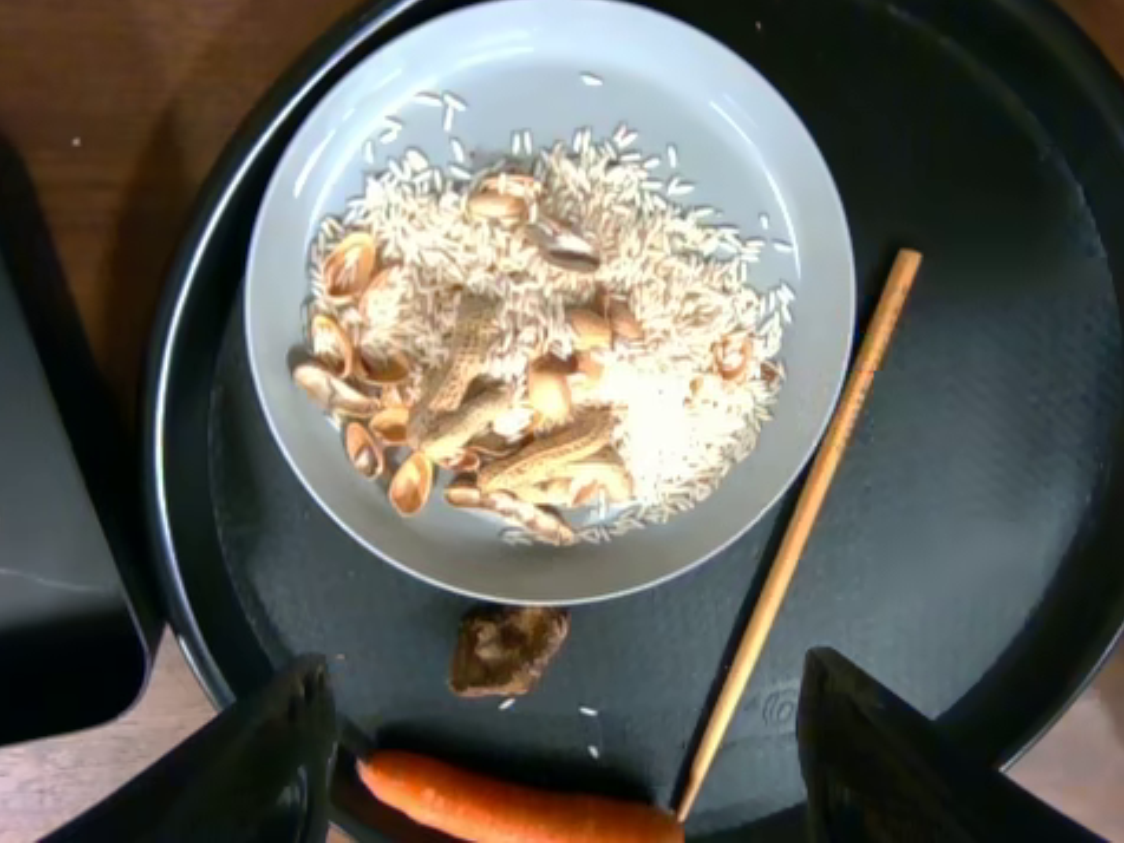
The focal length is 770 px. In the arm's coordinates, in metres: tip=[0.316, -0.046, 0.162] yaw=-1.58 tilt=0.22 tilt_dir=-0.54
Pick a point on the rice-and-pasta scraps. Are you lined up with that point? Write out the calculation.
Rice-and-pasta scraps: pixel (525, 371)
Going straight down, the gripper lands at: (516, 409)
Error right in the image ≈ 0.003 m
Error up in the image ≈ 0.011 m
Image right, in the arm's axes = (cos(yaw), sin(yaw)) = (cos(-1.58), sin(-1.58)) = (-0.009, -1.000)
Image up, in the arm's axes = (-sin(yaw), cos(yaw)) = (1.000, -0.009)
Move = error right × image right + error up × image up = 0.003 × (-0.009, -1.000) + 0.011 × (1.000, -0.009) = (0.011, -0.003) m
New position = tip + move = (0.316, -0.046) + (0.011, -0.003) = (0.327, -0.049) m
Length of the move = √(0.011² + (-0.003)²) = 0.011 m
Lined up (within 0.02 m)? 0.011 < 0.02, so yes
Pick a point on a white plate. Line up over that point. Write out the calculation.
White plate: pixel (773, 183)
Going straight down, the gripper lands at: (516, 409)
Error right in the image ≈ 0.082 m
Error up in the image ≈ 0.067 m
Image right, in the arm's axes = (cos(yaw), sin(yaw)) = (cos(-1.58), sin(-1.58)) = (-0.009, -1.000)
Image up, in the arm's axes = (-sin(yaw), cos(yaw)) = (1.000, -0.009)
Move = error right × image right + error up × image up = 0.082 × (-0.009, -1.000) + 0.067 × (1.000, -0.009) = (0.066, -0.083) m
New position = tip + move = (0.316, -0.046) + (0.066, -0.083) = (0.382, -0.129) m
Length of the move = √(0.066² + (-0.083)²) = 0.106 m
Lined up to begin with (within 0.02 m)? 0.106 ≥ 0.02, so no
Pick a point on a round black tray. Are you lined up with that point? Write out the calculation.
Round black tray: pixel (997, 348)
Going straight down, the gripper lands at: (516, 409)
Error right in the image ≈ 0.175 m
Error up in the image ≈ 0.012 m
Image right, in the arm's axes = (cos(yaw), sin(yaw)) = (cos(-1.58), sin(-1.58)) = (-0.009, -1.000)
Image up, in the arm's axes = (-sin(yaw), cos(yaw)) = (1.000, -0.009)
Move = error right × image right + error up × image up = 0.175 × (-0.009, -1.000) + 0.012 × (1.000, -0.009) = (0.010, -0.175) m
New position = tip + move = (0.316, -0.046) + (0.010, -0.175) = (0.326, -0.221) m
Length of the move = √(0.010² + (-0.175)²) = 0.175 m
Lined up (within 0.02 m)? 0.175 ≥ 0.02, so no
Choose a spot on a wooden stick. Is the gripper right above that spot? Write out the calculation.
Wooden stick: pixel (808, 513)
Going straight down, the gripper lands at: (516, 409)
Error right in the image ≈ 0.106 m
Error up in the image ≈ -0.047 m
Image right, in the arm's axes = (cos(yaw), sin(yaw)) = (cos(-1.58), sin(-1.58)) = (-0.009, -1.000)
Image up, in the arm's axes = (-sin(yaw), cos(yaw)) = (1.000, -0.009)
Move = error right × image right + error up × image up = 0.106 × (-0.009, -1.000) + (-0.047) × (1.000, -0.009) = (-0.048, -0.106) m
New position = tip + move = (0.316, -0.046) + (-0.048, -0.106) = (0.268, -0.152) m
Length of the move = √((-0.048)² + (-0.106)²) = 0.116 m
Lined up (within 0.02 m)? 0.116 ≥ 0.02, so no
